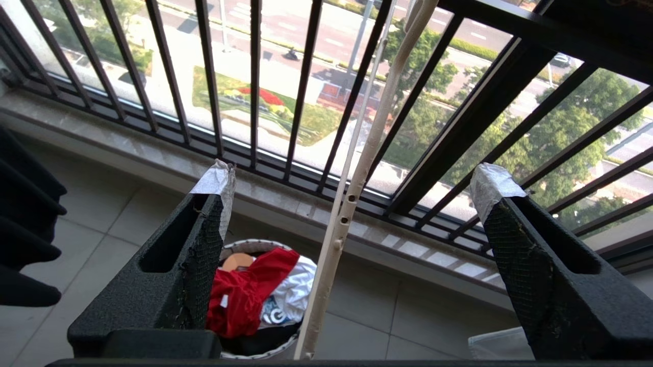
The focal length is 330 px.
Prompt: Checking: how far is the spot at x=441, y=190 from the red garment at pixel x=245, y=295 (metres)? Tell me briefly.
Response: Somewhere around 0.675 m.

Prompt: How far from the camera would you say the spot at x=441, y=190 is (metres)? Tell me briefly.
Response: About 1.070 m.

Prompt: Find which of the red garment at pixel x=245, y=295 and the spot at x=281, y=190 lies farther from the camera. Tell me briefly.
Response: Looks like the spot at x=281, y=190.

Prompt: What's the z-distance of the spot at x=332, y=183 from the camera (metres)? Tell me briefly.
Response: That's 1.188 m.

